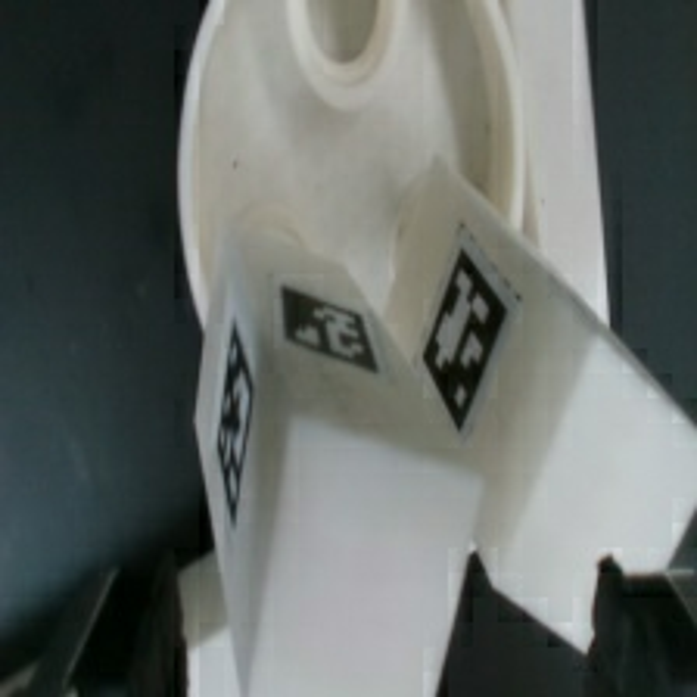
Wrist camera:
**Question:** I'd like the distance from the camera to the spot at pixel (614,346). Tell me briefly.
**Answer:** Relative to the camera, the spot at pixel (614,346) sits at a depth of 94 mm.

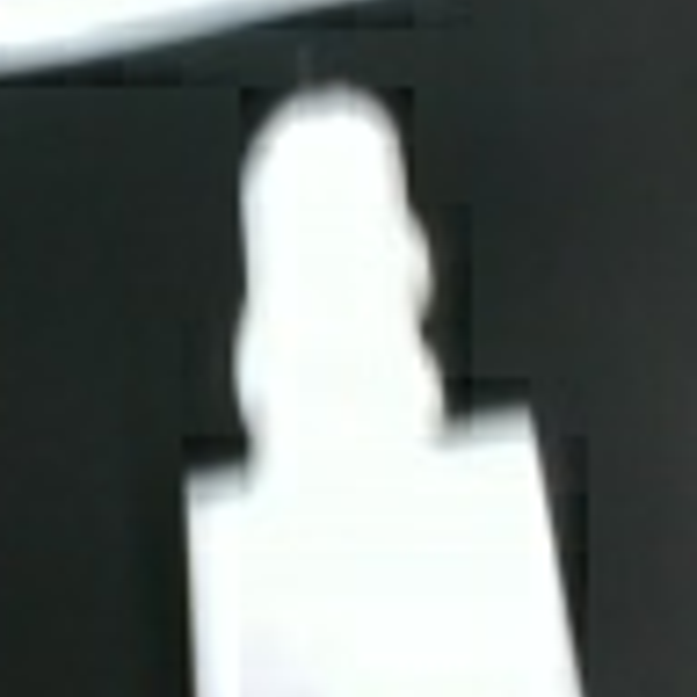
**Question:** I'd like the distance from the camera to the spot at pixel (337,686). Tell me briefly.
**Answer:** Relative to the camera, the spot at pixel (337,686) sits at a depth of 105 mm.

